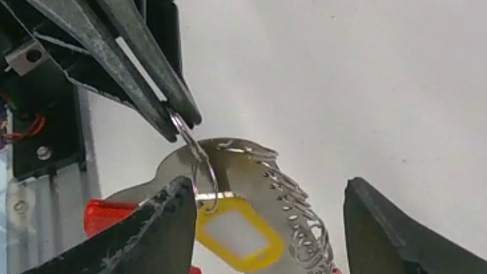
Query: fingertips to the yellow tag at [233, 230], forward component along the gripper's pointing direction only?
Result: 15 millimeters
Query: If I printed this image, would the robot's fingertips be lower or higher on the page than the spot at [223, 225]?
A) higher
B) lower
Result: A
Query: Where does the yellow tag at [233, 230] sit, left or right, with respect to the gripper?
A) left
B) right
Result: A
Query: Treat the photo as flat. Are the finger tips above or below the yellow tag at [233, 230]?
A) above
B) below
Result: A
